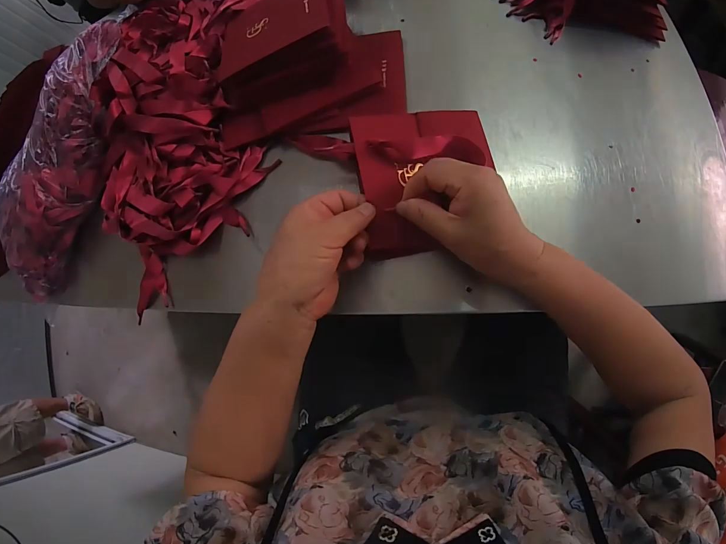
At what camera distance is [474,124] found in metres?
0.347

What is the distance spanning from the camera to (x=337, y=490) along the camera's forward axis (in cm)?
25.0

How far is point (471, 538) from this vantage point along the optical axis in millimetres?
196

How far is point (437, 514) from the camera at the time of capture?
0.775 ft

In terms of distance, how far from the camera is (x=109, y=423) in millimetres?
1429

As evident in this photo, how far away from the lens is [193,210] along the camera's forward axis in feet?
1.276

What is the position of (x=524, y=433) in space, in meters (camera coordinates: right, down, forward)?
(0.157, 0.158, 0.308)

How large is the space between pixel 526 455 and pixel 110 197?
1.791 ft

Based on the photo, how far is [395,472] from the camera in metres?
0.290

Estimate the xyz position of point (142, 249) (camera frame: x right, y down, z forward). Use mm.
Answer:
(-278, -29, 402)

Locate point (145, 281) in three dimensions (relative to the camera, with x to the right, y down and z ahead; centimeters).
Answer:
(-27.6, 1.1, 40.5)

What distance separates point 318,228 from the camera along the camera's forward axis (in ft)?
0.911

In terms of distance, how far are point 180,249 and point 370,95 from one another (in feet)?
0.894

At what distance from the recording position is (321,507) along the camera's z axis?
9.04 inches
